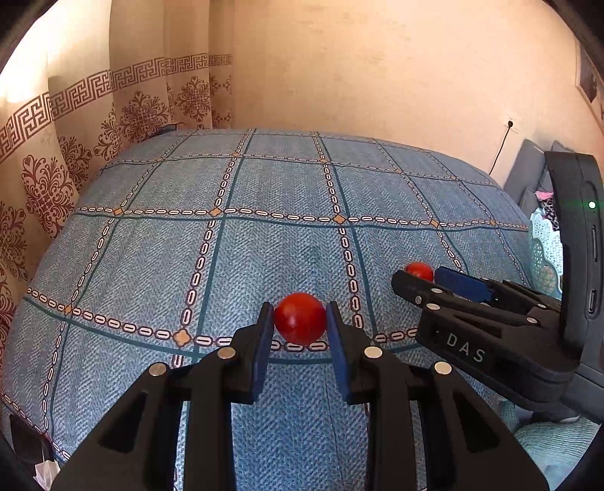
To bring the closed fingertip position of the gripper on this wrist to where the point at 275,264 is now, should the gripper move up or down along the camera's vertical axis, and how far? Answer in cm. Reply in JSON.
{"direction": "up", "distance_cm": 2.2}

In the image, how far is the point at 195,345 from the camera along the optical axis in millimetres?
134

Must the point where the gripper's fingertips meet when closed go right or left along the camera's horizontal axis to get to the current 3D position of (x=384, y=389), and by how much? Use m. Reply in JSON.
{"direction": "right", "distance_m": 0.026}

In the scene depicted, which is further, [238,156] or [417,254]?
[238,156]

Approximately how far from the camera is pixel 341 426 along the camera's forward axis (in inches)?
4.35

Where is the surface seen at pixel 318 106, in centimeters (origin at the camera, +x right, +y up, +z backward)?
(8.3, 64.0, -89.6)

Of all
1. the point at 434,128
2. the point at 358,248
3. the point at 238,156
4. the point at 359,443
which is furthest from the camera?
the point at 434,128

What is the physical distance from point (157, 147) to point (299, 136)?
26.3cm

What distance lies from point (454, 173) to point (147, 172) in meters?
0.529

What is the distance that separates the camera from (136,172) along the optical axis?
0.263m

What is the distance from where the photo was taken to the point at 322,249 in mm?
208

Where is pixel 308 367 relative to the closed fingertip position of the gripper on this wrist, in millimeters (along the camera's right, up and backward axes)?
(6, -42, -7)

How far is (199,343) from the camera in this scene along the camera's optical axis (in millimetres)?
135

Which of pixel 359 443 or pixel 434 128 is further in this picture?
pixel 434 128

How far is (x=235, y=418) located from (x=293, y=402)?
0.037 m

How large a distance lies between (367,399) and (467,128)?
1.373 meters

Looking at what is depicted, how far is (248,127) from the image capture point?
3.179 ft

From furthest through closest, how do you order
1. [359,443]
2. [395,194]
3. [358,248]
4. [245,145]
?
[245,145] > [395,194] > [358,248] > [359,443]

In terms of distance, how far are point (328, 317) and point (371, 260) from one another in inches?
4.37

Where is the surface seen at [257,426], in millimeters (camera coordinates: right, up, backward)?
(-25, -104, -105)

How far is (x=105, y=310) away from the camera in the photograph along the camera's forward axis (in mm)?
133

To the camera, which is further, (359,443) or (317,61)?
(317,61)

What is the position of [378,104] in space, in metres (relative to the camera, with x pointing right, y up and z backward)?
(0.357, 0.660, -0.868)

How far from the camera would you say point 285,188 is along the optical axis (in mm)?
263

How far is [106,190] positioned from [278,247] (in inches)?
10.32

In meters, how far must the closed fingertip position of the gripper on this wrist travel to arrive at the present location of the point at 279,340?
0.033

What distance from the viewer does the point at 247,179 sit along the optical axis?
0.858 feet
